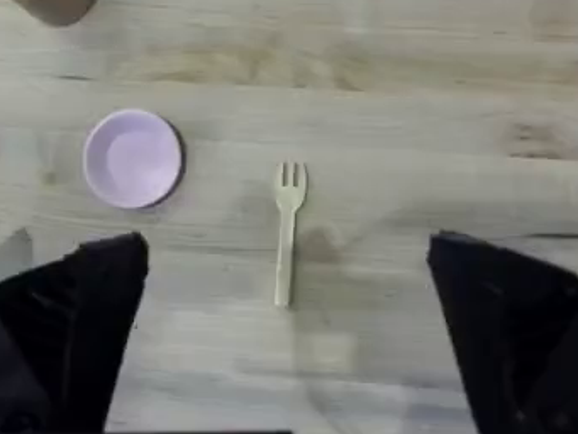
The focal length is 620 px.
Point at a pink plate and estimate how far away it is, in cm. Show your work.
Location: (131, 146)
Endpoints: (83, 158), (182, 158)
Size in the image = 182 − 83 = 99 px
Physical size ≈ 8.0 cm
Depth = focal length × physical size / size in the image = 620 × 8.0 / 99 = 50.1 cm
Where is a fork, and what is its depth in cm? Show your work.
Location: (289, 187)
Endpoints: (290, 163), (290, 294)
Size in the image = 294 − 163 = 131 px
Physical size ≈ 10.2 cm
Depth = focal length × physical size / size in the image = 620 × 10.2 / 131 = 48.3 cm
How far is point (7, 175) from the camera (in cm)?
51.0
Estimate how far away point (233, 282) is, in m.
0.49
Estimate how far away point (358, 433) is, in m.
0.47
